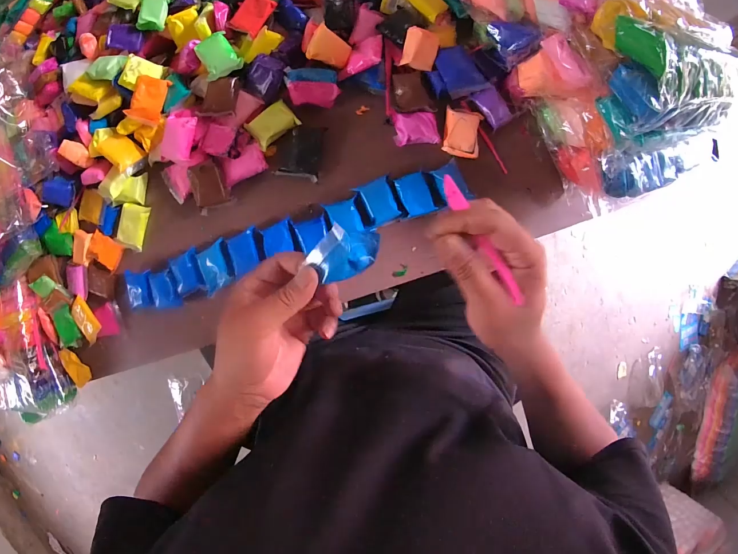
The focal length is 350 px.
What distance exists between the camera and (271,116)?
392mm

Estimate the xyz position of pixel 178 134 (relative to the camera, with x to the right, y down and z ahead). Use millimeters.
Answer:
(-226, -182, 364)

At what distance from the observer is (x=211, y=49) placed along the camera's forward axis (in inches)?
13.04

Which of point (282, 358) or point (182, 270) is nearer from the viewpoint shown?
point (282, 358)

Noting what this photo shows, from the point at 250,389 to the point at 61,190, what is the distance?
0.429 metres

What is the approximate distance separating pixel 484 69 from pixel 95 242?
1.922ft

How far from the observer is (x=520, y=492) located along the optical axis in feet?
0.631

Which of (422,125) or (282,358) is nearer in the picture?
(282,358)

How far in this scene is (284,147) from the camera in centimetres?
40.5

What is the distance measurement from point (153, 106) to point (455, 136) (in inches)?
14.95

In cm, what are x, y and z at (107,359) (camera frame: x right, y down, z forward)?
(-40.3, 12.6, 42.6)

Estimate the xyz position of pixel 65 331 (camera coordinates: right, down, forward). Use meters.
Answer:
(-0.467, 0.079, 0.392)

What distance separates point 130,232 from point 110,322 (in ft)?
0.472

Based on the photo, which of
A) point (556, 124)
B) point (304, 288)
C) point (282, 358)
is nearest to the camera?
point (304, 288)

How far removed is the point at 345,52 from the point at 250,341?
357 mm

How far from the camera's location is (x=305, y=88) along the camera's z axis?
36.5 cm

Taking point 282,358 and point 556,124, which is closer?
point 282,358

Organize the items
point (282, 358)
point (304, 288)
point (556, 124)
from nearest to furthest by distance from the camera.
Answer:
point (304, 288) < point (282, 358) < point (556, 124)

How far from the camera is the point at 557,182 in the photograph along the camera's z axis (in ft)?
1.401

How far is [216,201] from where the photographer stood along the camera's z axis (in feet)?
1.309

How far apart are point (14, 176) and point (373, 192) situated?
53.1 centimetres

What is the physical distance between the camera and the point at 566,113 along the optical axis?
0.340 m

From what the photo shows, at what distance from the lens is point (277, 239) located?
0.399 meters
